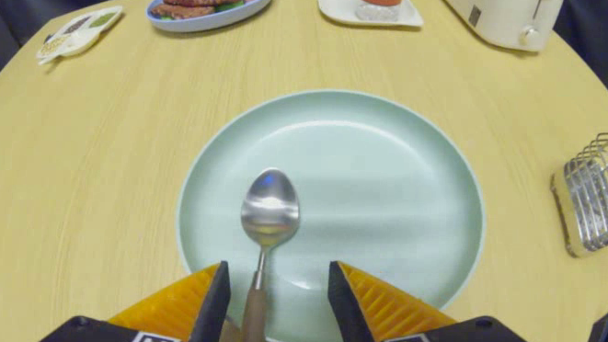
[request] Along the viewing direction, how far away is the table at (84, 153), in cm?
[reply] around 23.8 centimeters
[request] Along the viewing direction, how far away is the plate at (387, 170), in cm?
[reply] around 21.7 centimeters
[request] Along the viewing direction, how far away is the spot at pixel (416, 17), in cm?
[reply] around 33.8 centimeters
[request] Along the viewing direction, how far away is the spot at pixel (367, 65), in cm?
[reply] around 29.1 centimeters
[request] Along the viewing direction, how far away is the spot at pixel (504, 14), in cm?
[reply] around 25.7 centimeters
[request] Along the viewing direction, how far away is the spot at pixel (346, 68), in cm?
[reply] around 28.9 centimeters
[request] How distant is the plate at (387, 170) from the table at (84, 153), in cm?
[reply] around 28.4 centimeters
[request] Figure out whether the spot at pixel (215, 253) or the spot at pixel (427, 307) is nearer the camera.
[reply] the spot at pixel (427, 307)
